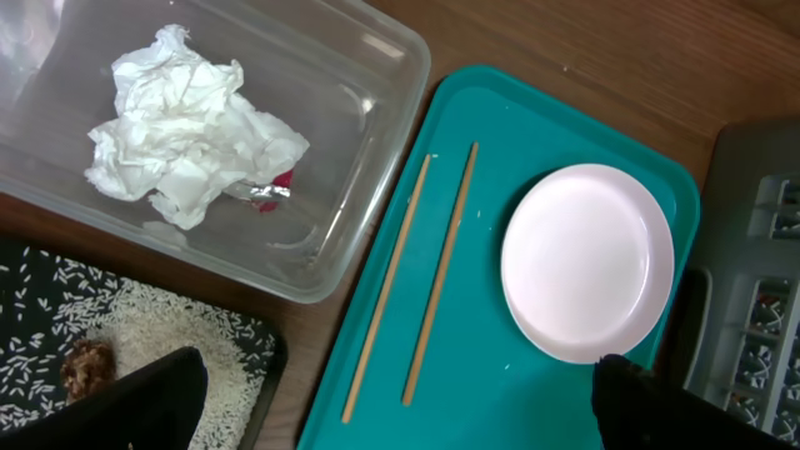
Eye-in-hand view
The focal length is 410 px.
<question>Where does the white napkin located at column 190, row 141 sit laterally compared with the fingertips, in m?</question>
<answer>0.140 meters left</answer>
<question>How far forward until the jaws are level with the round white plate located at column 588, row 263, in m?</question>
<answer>approximately 0.268 meters</answer>
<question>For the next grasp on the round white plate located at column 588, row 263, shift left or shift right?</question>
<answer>right</answer>
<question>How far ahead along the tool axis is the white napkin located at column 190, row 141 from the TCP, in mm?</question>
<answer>approximately 195 millimeters</answer>
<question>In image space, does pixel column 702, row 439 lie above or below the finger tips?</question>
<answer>below</answer>
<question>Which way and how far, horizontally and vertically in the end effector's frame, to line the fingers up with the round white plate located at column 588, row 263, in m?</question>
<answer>0.182 meters right and 0.134 meters down</answer>
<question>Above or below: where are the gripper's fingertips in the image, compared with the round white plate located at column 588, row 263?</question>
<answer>below</answer>
